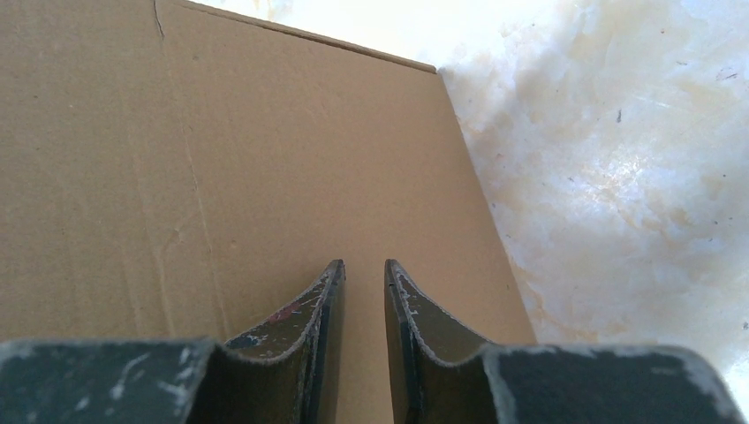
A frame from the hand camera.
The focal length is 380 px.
Is the cardboard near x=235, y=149 inside 1 inch of the manipulator's finger tips? Yes or no? -> no
